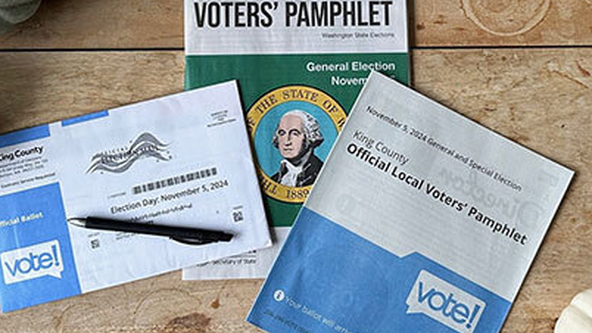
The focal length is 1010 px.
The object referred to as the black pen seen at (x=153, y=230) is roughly 146 mm long.
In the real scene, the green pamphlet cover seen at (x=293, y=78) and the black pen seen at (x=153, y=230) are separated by 187 mm, point to point.
